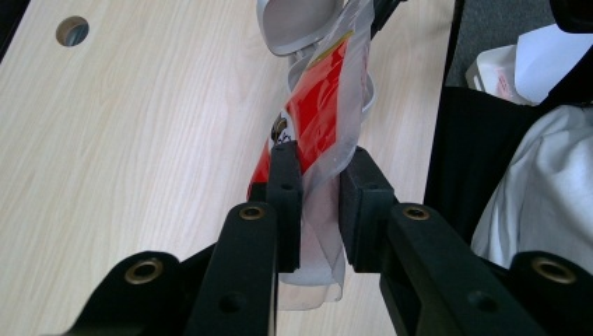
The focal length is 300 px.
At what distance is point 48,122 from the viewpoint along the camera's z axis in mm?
401

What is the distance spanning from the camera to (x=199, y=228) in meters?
0.360

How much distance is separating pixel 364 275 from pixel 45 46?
52.8 centimetres

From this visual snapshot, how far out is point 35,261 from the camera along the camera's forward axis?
36.2 centimetres

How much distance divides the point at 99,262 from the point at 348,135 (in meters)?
0.380

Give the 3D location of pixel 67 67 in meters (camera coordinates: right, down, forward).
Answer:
(-0.317, -0.139, 0.418)

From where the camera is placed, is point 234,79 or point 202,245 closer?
point 202,245

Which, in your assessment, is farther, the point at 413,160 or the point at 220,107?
the point at 220,107

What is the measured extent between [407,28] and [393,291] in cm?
40.8

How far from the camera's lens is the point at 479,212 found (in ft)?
1.351

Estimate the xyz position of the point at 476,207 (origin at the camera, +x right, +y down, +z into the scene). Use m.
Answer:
(0.246, 0.054, 0.413)

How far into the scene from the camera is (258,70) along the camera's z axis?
40.0 centimetres

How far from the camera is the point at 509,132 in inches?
16.98

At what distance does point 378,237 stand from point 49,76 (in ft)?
1.683

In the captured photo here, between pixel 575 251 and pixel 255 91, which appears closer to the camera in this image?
pixel 575 251

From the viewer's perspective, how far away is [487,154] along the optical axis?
1.394ft

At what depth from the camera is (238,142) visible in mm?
380
